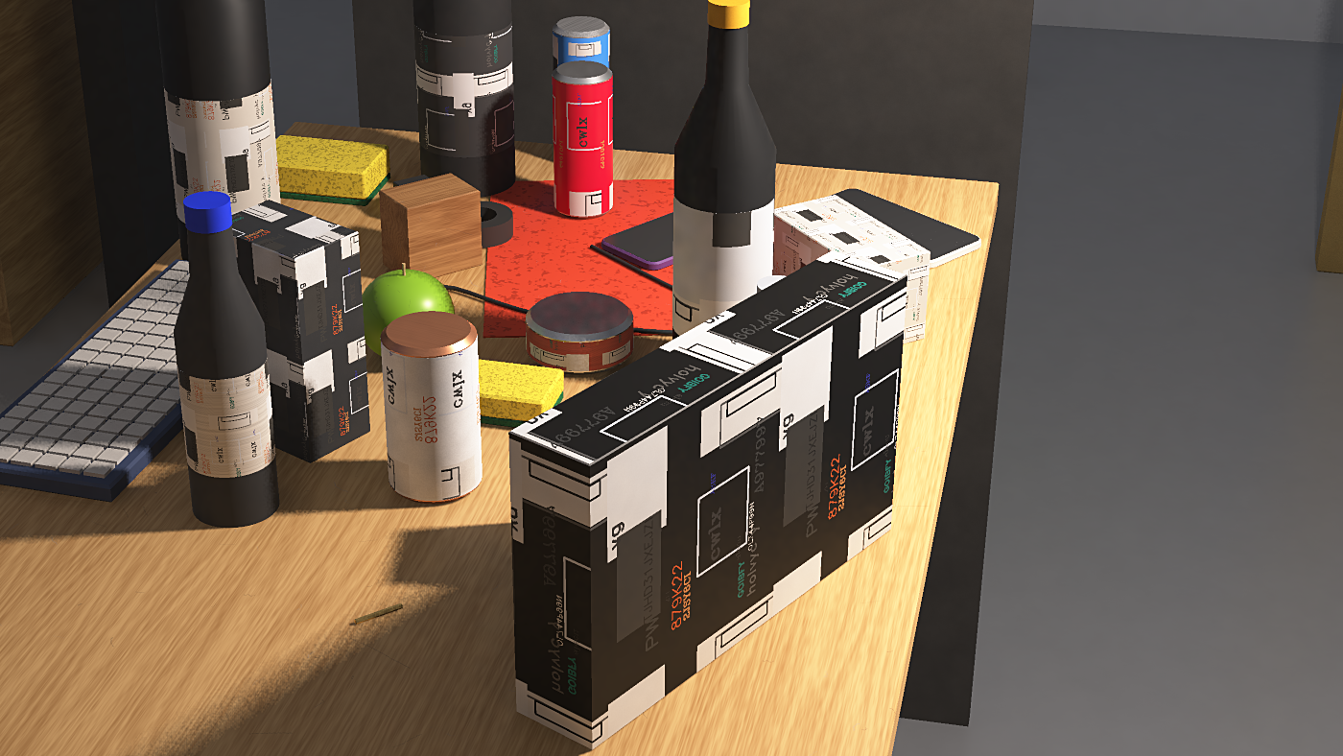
What's the length of the vector from the can @ (579, 332) to the sponge @ (331, 170) (centimetres)? Just the number. Answer: 41
What's the length of the vector from pixel (106, 500) to pixel (164, 685) (centimetres)? Just the number. Answer: 23
What's the length of the vector from pixel (432, 423) to pixel (328, 284) (centimetres)? Just the number. Answer: 13
What's the length of the vector from pixel (160, 277) to pixel (1292, 422) (centimetres)? Just the number. Answer: 200
I'd like the distance from the camera to the can @ (579, 332). Use centimetres. Just the number. Answer: 169
For the sponge @ (331, 170) and pixel (697, 144), which is farther from the camera? Answer: sponge @ (331, 170)
Which one is less deep in the scene, pixel (1292, 422) or pixel (164, 685)? Answer: pixel (164, 685)
Is pixel (160, 277) nearer the camera than pixel (106, 500), or is it the reverse? Answer: pixel (106, 500)
